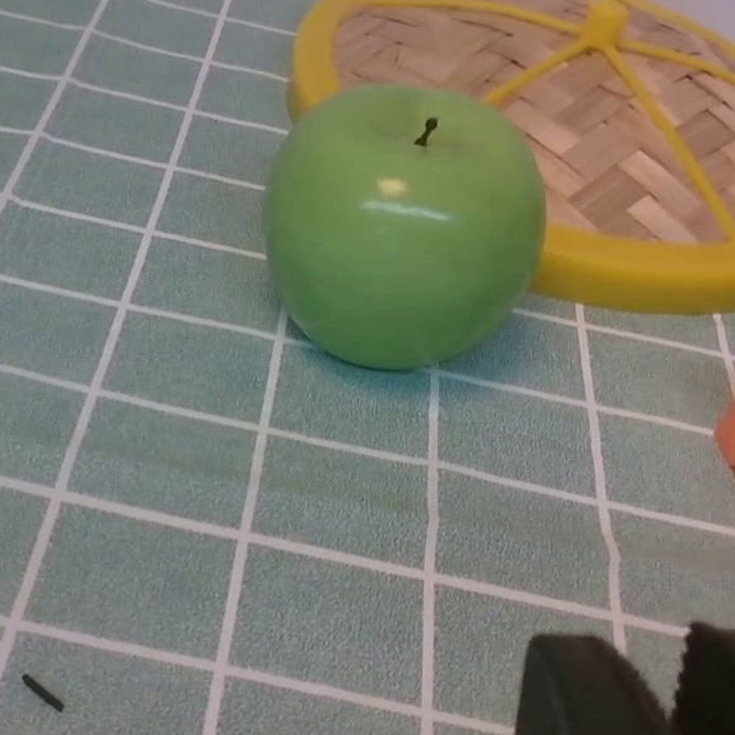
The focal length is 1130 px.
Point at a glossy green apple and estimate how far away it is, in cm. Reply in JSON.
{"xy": [406, 209], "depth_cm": 28.6}
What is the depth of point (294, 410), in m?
0.315
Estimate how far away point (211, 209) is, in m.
0.375
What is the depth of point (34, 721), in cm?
23.7
